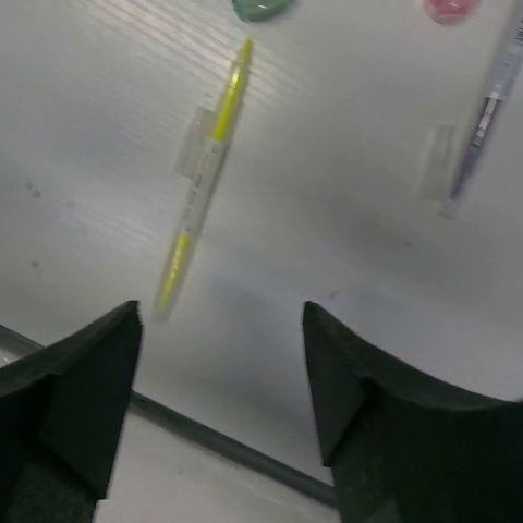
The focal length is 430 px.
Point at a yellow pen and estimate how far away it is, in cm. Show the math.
Pixel: (214, 147)
Edges: (160, 320), (249, 38)
Span in the image = √((249 - 160)² + (320 - 38)²) = 296 px
Real span ≈ 14.6 cm
Distance from the camera = focal length · real span / span in the image = 430 · 14.6 / 296 = 21.2 cm
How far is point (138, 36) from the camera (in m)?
0.192
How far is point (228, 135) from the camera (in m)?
0.202
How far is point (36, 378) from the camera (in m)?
0.081
